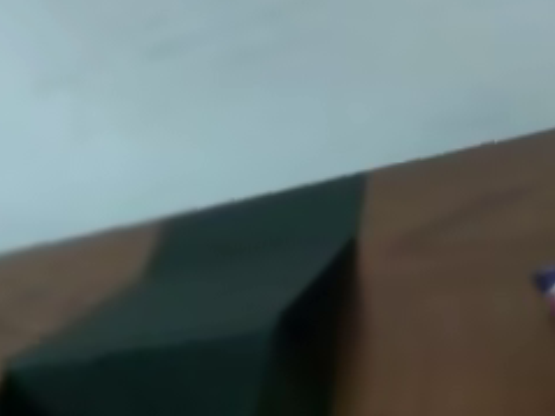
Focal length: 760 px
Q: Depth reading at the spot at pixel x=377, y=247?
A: approximately 22.0 in
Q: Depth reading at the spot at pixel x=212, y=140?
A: approximately 27.0 in
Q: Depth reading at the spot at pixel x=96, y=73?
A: approximately 26.6 in
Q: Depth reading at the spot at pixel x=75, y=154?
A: approximately 28.9 in
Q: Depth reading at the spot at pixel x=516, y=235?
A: approximately 19.9 in
